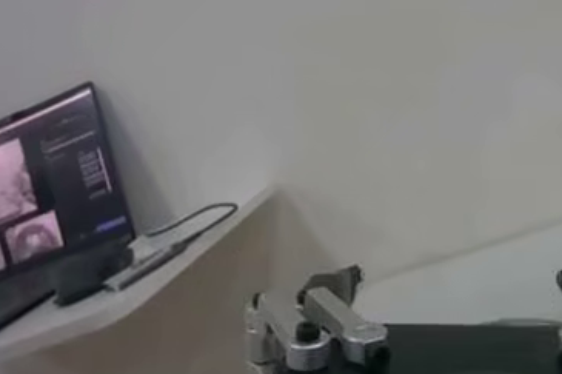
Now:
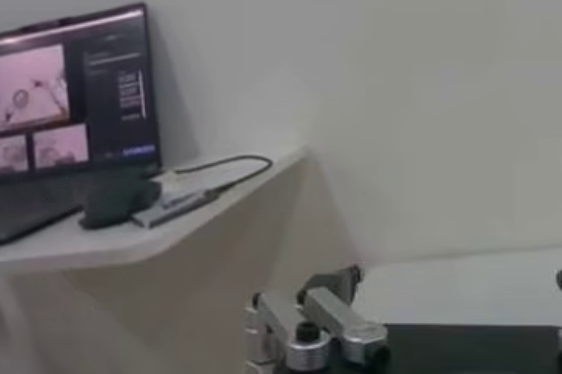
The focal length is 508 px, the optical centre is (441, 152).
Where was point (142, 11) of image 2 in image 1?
[90, 90]
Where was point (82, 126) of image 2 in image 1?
[51, 213]
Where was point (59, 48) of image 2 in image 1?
[16, 142]
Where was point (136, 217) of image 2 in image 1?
[106, 284]
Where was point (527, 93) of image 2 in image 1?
[472, 89]
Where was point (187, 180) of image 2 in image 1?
[157, 240]
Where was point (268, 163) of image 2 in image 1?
[234, 207]
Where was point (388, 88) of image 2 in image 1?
[340, 113]
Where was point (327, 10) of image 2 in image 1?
[266, 50]
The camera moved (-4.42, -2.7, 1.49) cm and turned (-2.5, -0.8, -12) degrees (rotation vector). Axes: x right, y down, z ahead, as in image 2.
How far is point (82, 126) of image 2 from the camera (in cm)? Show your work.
Match in image 1: (51, 213)
Lens distortion: too large to triangulate
Estimated depth ~ 79.0 cm
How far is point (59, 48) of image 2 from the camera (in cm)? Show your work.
Match in image 1: (16, 142)
Lens distortion: too large to triangulate
Estimated depth ~ 80.3 cm
